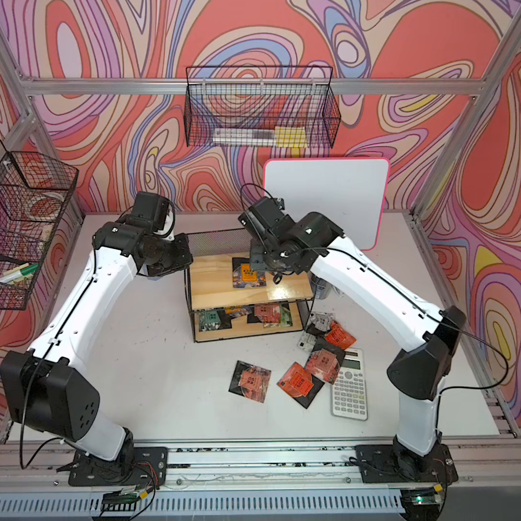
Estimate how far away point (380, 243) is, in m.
1.067
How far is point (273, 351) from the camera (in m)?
0.917
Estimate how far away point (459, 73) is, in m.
0.906
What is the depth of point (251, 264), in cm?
69.4
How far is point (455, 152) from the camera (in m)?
1.055
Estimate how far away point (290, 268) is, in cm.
69.9
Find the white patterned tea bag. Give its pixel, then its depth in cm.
(322, 321), 93.9 cm
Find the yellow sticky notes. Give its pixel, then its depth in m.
(284, 133), 0.924 m
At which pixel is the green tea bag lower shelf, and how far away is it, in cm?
(208, 321), 94.5 cm
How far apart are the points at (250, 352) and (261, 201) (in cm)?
47.9
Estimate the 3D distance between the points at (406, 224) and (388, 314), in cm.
82.4
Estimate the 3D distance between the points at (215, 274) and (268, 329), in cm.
21.5
